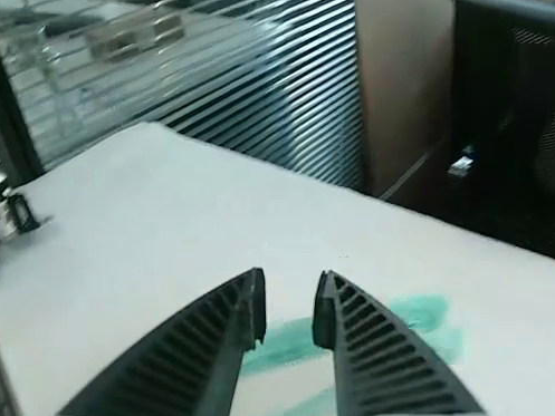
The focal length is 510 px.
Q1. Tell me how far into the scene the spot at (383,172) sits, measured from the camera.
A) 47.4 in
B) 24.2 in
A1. A

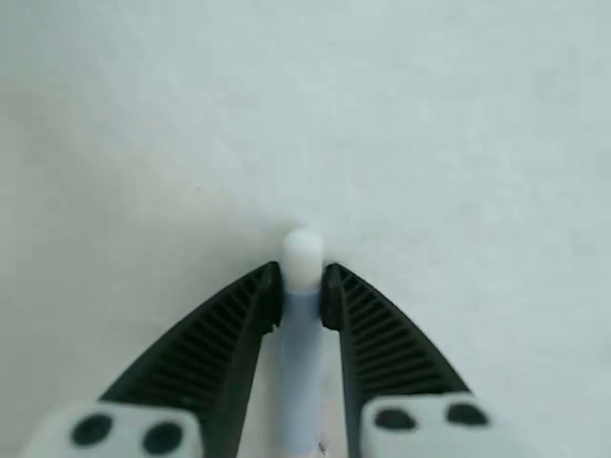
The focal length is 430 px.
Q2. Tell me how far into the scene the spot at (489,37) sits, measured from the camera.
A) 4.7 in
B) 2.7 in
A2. A

